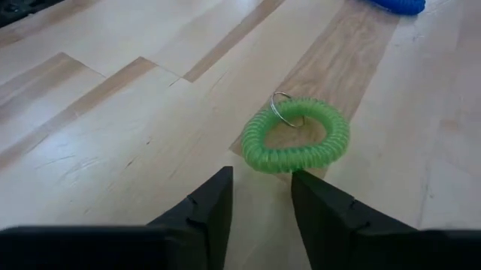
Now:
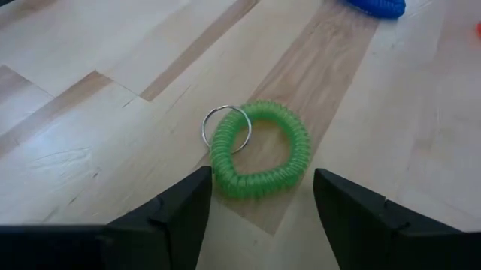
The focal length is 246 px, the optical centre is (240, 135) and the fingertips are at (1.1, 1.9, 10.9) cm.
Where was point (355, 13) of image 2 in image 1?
[376, 11]
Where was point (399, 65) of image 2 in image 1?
[421, 55]
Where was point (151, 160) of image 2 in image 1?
[196, 132]
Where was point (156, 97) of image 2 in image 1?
[198, 79]
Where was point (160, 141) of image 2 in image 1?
[203, 116]
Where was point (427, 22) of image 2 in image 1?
[446, 18]
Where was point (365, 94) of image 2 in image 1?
[390, 80]
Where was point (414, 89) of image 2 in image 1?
[437, 76]
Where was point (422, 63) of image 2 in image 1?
[444, 53]
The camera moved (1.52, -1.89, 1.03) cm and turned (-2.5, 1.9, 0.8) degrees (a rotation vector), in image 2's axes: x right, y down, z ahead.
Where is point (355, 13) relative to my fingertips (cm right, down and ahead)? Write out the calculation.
Same point in image 1: (376, 11)
Lens distortion: small, but there's too little parallax to triangulate reliably
Depth ≈ 19.5 cm
Right of the camera ≈ 9.2 cm
Down from the camera ≈ -9.8 cm
From the fingertips = (right, down, depth) - fingertips = (9.2, -9.8, 19.5) - (1.1, 1.9, 10.9) = (8.1, -11.7, 8.6) cm
Is that point where the fingertips would close? no
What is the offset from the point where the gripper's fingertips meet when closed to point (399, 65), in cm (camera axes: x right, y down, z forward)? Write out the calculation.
Same point in image 1: (421, 55)
Lens distortion: small
Without the rotation = (421, 55) rotated by (2.5, -1.9, -0.8) degrees = (410, 43)
Disparity in y = 43 - 65 = -22 px
Pixels from centre = 43 - 135 = -92 px
Depth = (focal length · move down - pixels from centre · move ahead) / disparity = (246 · (-1.89) - (-92) · 1.03) / (-22) = (-464.94 - (-94.76)) / (-22) = -370.18 / (-22) = 16.8 cm
Right of the camera ≈ 11.0 cm
Down from the camera ≈ -4.9 cm
From the fingertips = (right, down, depth) - fingertips = (11.0, -4.9, 16.8) - (1.1, 1.9, 10.9) = (9.9, -6.8, 5.9) cm
Is that point where the fingertips would close? no
